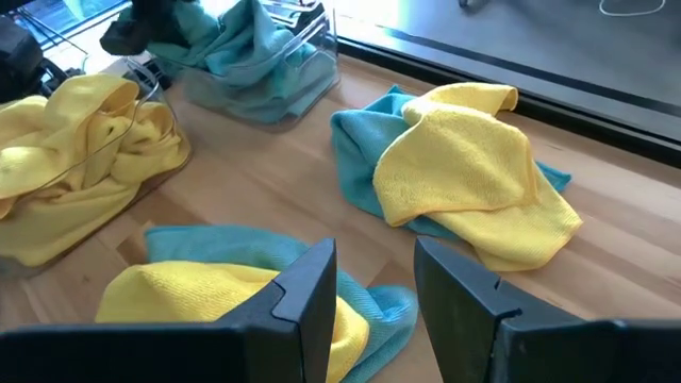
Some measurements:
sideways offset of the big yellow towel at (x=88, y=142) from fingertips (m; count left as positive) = 0.284
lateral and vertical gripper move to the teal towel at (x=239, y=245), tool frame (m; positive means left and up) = (0.110, -0.103)
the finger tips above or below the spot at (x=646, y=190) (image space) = below
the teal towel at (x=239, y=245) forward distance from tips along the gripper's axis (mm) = 185
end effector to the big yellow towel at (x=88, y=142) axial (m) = 0.259
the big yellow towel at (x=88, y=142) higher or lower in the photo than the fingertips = higher
